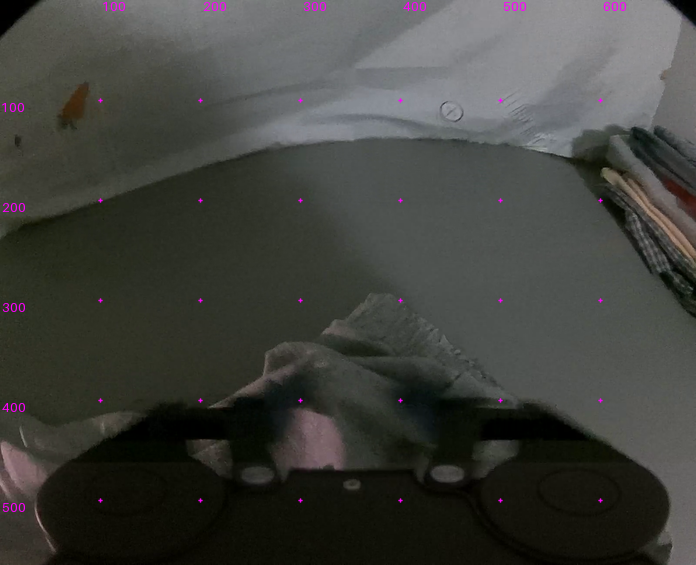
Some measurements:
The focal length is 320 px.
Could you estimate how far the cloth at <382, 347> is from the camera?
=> ~17.5 cm.
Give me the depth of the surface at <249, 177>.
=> ~31.0 cm.
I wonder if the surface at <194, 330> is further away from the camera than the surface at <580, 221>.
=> No.
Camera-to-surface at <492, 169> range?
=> ~32.5 cm.
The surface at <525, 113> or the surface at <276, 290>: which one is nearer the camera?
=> The surface at <276, 290>.
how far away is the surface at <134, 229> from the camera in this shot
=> ~27.1 cm.
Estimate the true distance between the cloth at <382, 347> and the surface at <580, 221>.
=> ~27.9 cm.
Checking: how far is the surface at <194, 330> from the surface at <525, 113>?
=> ~41.5 cm.
